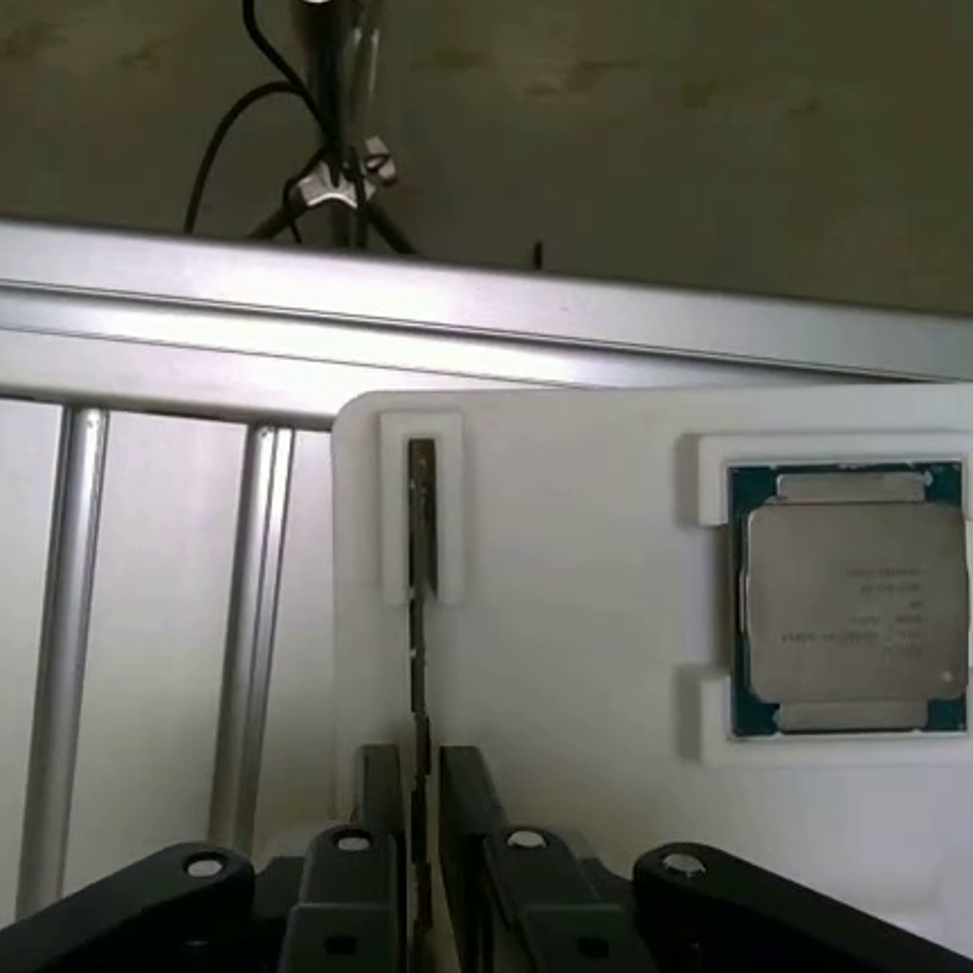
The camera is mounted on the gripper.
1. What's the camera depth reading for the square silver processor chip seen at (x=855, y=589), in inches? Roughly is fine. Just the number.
7
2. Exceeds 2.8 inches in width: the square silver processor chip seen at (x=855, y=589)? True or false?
false
